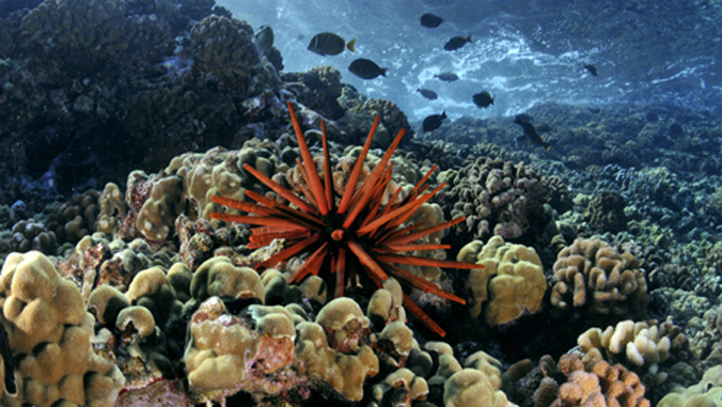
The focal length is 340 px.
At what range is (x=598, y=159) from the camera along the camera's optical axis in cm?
1395

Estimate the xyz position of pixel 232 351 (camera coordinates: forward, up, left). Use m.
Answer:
(1.09, -0.48, 0.42)

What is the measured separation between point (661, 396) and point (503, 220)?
75.9 inches

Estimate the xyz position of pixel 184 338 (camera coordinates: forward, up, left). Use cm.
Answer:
(132, -53, 69)

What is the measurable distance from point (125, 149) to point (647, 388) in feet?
26.3

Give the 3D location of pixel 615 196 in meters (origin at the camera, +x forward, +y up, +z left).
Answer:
(6.97, 0.15, -5.26)

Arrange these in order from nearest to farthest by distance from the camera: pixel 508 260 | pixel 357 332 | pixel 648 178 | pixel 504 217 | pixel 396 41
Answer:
pixel 357 332
pixel 508 260
pixel 504 217
pixel 648 178
pixel 396 41

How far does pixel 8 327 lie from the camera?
939mm

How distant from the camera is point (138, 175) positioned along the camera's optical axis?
3498 mm

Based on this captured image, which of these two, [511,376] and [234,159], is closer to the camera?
[511,376]

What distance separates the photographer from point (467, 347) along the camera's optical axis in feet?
9.00

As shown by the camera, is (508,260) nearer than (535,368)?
No

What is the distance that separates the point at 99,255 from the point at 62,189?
5812 millimetres

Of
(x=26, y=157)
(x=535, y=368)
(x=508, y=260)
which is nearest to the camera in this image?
(x=535, y=368)

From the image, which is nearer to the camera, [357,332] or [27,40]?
[357,332]

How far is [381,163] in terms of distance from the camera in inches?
64.2

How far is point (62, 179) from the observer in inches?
237

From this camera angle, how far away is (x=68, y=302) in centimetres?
102

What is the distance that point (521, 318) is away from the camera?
9.64ft

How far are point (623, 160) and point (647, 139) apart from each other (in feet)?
20.5

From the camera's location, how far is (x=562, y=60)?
3331 centimetres

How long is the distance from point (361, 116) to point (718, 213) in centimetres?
974

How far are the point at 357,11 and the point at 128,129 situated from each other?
1139 inches
